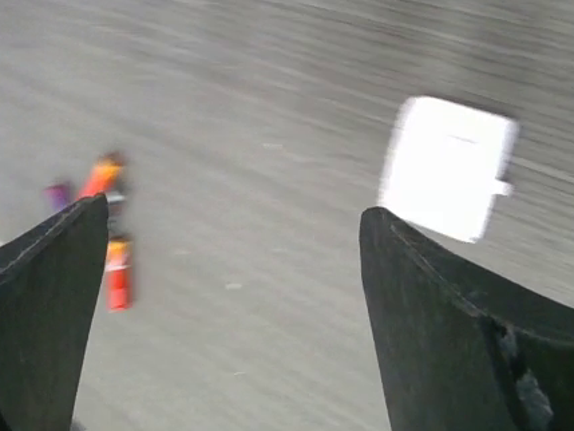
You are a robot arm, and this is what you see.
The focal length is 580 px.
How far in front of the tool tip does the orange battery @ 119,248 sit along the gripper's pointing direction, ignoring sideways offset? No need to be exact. Roughly 8 centimetres ahead of the tips.
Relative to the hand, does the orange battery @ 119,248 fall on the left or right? I'm going with left.
